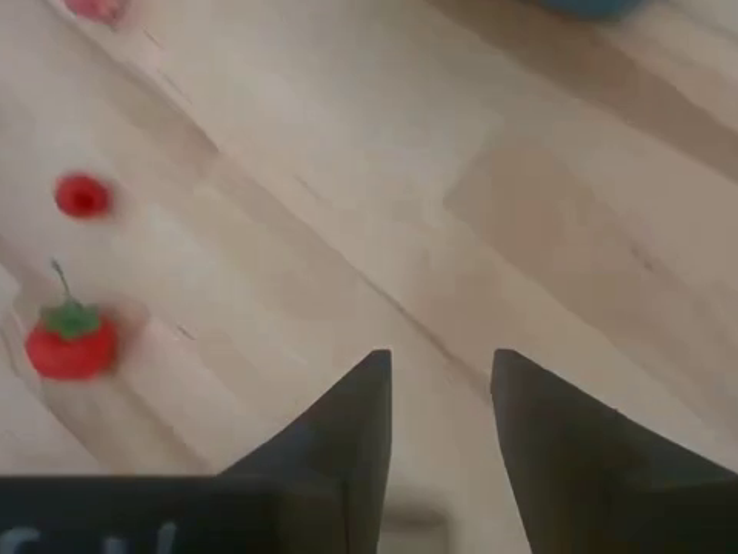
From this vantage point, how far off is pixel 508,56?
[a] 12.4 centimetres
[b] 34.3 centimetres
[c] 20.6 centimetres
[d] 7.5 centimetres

c

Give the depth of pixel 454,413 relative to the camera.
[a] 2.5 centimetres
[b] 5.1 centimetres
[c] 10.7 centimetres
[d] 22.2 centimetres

d

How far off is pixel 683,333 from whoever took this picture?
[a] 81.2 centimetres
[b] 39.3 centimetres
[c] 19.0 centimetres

c

